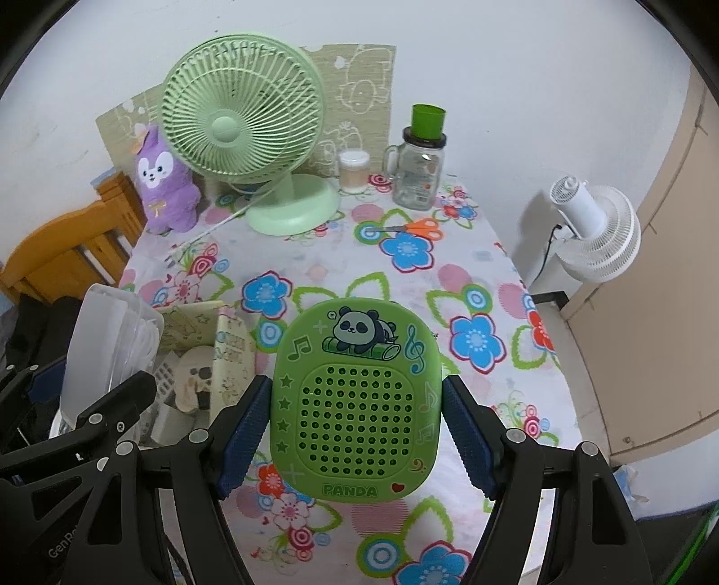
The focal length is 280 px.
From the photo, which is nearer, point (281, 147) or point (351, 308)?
point (351, 308)

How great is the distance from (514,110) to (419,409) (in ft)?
2.147

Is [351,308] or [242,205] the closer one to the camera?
[351,308]

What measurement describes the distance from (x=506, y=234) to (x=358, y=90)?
2.030 feet

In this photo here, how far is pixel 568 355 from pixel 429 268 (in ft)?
3.976

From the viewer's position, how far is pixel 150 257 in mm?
418

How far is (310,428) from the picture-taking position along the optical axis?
10.6 centimetres

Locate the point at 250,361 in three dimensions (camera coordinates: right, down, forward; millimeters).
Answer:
(-120, 60, 293)

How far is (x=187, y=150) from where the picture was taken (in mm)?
257

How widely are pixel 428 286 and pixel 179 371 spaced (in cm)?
33.8

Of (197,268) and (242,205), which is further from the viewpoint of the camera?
(242,205)

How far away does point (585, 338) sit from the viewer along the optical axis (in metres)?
1.035

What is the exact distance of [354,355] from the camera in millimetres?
115

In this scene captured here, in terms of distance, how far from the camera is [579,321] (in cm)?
107.1

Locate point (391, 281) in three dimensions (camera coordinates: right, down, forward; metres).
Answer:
(0.048, -0.036, 0.382)

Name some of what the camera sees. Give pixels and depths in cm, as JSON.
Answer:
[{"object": "panda speaker", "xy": [354, 400], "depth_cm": 10.9}, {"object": "floral tablecloth", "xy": [485, 280], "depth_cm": 38.6}]

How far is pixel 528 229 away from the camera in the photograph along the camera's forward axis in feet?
2.447

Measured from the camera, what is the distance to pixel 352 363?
11.4cm
